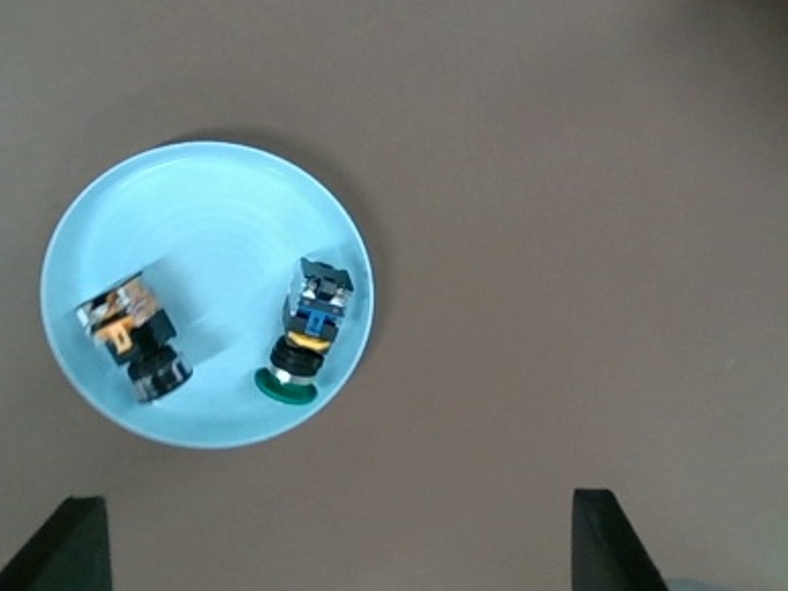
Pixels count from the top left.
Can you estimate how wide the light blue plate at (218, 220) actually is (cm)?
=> 18.7
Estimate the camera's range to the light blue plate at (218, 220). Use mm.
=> 455
